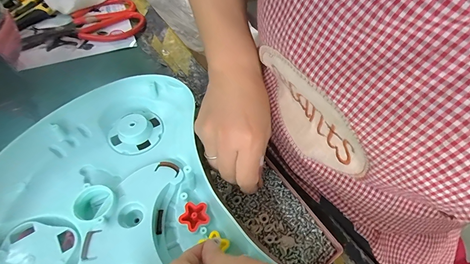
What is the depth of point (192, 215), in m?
0.250
